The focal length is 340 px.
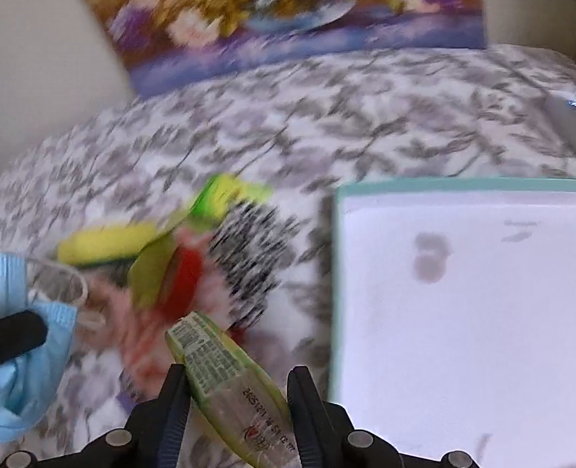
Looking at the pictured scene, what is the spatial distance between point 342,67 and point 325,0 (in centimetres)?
11.0

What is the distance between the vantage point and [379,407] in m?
0.191

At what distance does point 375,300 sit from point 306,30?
1.347 feet

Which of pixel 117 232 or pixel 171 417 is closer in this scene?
pixel 171 417

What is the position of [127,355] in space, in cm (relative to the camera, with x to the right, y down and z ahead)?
(-11.2, 8.4, 20.9)

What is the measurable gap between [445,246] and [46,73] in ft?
2.503

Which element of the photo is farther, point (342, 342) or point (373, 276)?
point (373, 276)

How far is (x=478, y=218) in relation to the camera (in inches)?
9.87

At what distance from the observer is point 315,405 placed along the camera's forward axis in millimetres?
84

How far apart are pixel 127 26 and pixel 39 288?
0.436m

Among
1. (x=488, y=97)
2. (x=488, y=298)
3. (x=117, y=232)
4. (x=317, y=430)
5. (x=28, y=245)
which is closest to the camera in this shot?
(x=317, y=430)

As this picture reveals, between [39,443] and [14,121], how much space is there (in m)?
0.772

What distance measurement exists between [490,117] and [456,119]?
1.77 inches

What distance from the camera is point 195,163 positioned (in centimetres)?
38.5

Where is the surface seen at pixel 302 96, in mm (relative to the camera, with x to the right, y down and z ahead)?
(23, -176, 410)

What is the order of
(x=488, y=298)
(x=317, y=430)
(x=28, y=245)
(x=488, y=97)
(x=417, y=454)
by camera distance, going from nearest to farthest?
1. (x=317, y=430)
2. (x=417, y=454)
3. (x=488, y=298)
4. (x=488, y=97)
5. (x=28, y=245)

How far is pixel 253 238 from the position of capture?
0.242 metres

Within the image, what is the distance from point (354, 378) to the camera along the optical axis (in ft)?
0.675

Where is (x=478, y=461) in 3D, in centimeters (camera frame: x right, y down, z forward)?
(12.7, 13.1, 15.2)

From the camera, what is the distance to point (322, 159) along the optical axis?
1.097 ft

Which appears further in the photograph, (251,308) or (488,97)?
(488,97)

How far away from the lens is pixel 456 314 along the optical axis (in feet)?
0.698

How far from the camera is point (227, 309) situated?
203 millimetres
